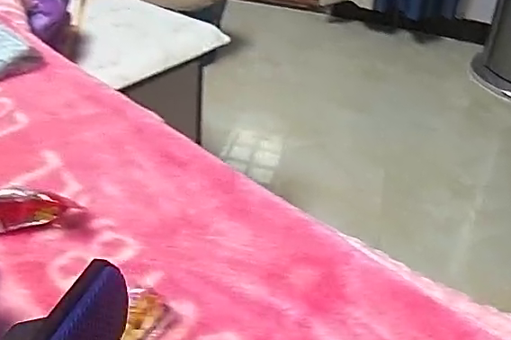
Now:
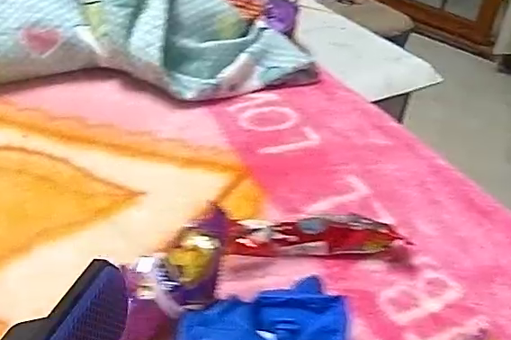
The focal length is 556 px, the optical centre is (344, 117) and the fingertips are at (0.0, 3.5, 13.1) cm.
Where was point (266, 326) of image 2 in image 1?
out of view
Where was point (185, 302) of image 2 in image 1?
out of view
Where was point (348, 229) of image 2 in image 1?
[14, 203]
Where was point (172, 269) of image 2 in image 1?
out of view
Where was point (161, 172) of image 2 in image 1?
out of view
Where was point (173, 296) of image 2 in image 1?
out of view
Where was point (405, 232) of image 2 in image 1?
[84, 197]
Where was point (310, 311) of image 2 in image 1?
out of view
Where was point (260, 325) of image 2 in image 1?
out of view
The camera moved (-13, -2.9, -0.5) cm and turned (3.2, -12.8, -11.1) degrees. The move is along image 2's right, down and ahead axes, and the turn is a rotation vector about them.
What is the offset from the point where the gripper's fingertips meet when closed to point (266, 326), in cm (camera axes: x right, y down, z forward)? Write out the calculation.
Match in image 1: out of view, so can't triangulate
Depth ≈ 23.5 cm
Right of the camera ≈ -3.5 cm
Down from the camera ≈ 9.4 cm
From the fingertips = (right, down, depth) − fingertips = (-3.5, 9.4, 23.5) − (0.0, 3.5, 13.1) = (-3.5, 5.9, 10.4) cm
Between the fingers? no
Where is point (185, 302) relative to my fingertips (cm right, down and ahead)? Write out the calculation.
Match in image 1: out of view, so can't triangulate
Depth ≈ 22.7 cm
Right of the camera ≈ -7.0 cm
Down from the camera ≈ 8.1 cm
From the fingertips = (right, down, depth) − fingertips = (-7.0, 8.1, 22.7) − (0.0, 3.5, 13.1) = (-7.0, 4.6, 9.6) cm
Between the fingers? no
